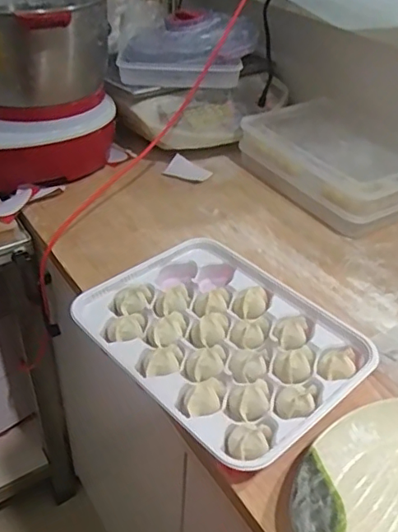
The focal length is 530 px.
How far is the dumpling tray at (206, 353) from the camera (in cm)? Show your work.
Edges: (142, 262), (312, 427)
Real span ≈ 26.0 cm
Span in the image = √((312 - 142)² + (427 - 262)²) = 237 px
Distance = focal length × real span / span in the image = 530 × 26.0 / 237 = 58.1 cm
